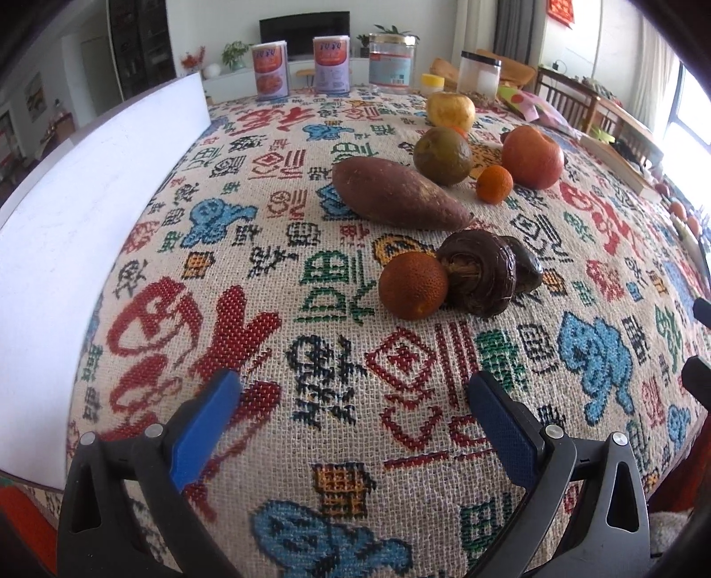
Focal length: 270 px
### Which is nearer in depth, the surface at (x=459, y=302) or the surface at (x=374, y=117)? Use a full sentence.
Comparing how far the surface at (x=459, y=302) and the surface at (x=374, y=117) are from the camera, the nearer is the surface at (x=459, y=302).

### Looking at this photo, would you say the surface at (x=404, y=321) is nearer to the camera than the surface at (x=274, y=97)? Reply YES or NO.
YES

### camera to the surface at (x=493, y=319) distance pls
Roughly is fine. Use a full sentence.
The camera is separated from the surface at (x=493, y=319) by 13 cm.

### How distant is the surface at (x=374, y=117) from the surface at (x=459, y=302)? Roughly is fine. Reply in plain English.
Straight-line distance, the surface at (x=459, y=302) to the surface at (x=374, y=117): 31 cm.

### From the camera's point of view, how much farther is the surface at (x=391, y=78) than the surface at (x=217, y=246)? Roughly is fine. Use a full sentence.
Along the optical axis, the surface at (x=391, y=78) is offset behind the surface at (x=217, y=246) by 22 cm.

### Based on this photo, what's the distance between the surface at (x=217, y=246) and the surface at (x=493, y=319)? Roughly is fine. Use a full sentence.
The direct distance between the surface at (x=217, y=246) and the surface at (x=493, y=319) works out to 17 cm.

